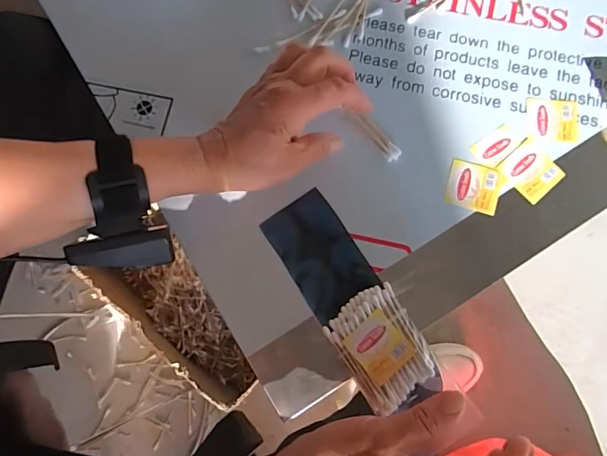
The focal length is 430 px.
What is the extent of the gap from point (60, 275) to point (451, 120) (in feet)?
2.464

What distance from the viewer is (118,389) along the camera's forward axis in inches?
30.50

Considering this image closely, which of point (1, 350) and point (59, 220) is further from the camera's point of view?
point (1, 350)

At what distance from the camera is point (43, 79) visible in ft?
1.407

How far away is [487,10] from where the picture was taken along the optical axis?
15.75 inches

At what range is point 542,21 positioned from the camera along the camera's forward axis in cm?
39.6

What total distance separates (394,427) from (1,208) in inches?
10.12

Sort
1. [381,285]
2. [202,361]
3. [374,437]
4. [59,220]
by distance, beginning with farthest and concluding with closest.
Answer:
[202,361], [381,285], [59,220], [374,437]

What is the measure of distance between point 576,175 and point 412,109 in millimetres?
150

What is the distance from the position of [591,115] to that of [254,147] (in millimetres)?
299

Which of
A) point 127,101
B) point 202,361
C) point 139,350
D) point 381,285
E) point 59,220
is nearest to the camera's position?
point 59,220

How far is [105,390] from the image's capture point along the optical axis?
78.0cm

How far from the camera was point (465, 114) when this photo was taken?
1.255ft

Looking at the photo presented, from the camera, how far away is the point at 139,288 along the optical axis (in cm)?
78.4

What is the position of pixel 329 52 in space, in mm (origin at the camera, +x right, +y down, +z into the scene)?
(19, -130, 322)

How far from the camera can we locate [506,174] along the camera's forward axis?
1.208 ft

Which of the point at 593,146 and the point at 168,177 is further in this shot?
the point at 593,146

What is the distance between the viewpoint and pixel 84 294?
0.806m

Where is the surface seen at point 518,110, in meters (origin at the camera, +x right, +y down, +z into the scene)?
(0.190, -0.103, 0.382)

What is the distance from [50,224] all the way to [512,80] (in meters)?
0.387

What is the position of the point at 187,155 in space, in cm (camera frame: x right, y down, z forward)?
(-8.0, -5.0, 29.9)

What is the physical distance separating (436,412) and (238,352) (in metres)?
0.515

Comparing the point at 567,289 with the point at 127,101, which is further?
the point at 567,289
